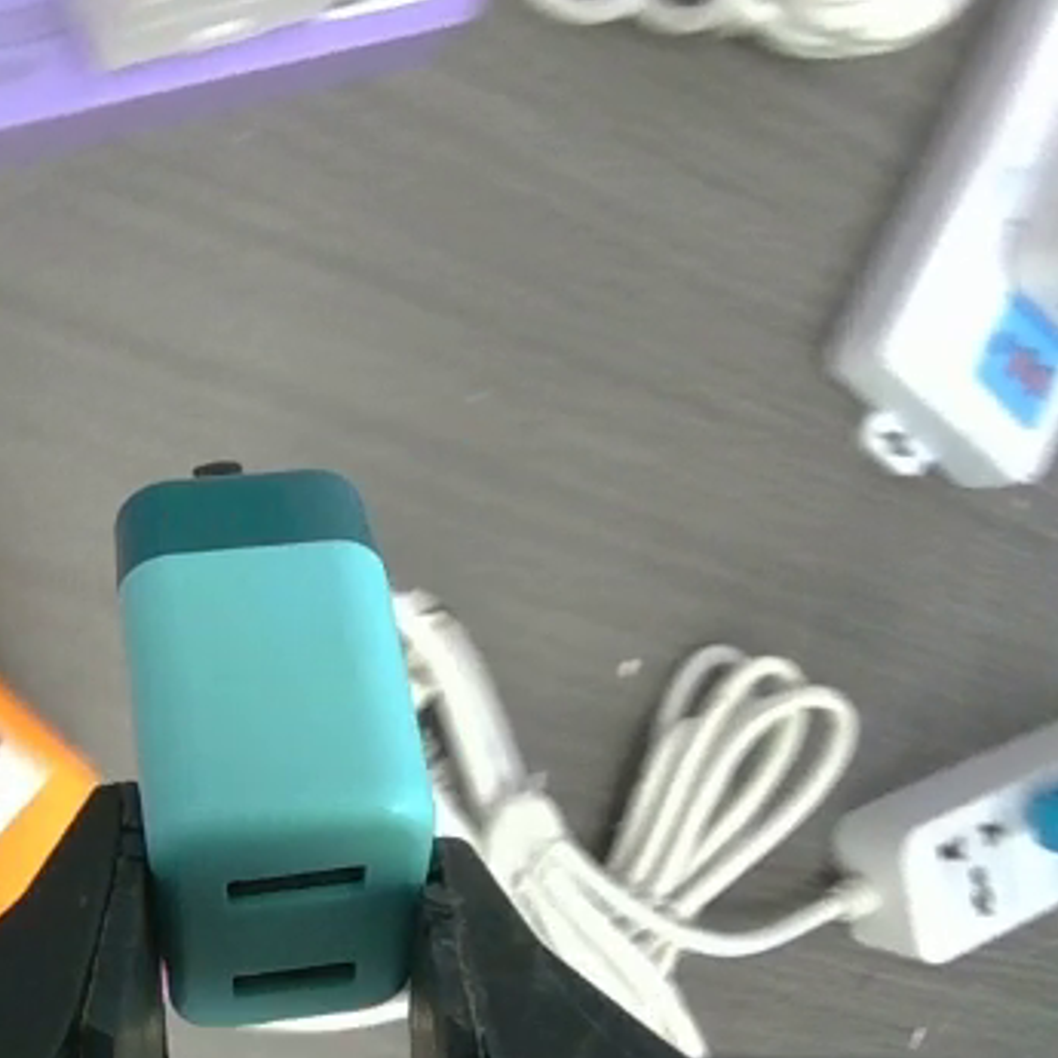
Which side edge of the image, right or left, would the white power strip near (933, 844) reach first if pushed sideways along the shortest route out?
Right.
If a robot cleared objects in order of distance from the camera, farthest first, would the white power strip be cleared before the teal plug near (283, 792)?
Yes.
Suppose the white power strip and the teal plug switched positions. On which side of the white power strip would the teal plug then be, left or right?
Right.
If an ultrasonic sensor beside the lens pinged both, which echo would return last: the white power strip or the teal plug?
The white power strip.
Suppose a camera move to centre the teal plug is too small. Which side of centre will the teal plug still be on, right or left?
Left.
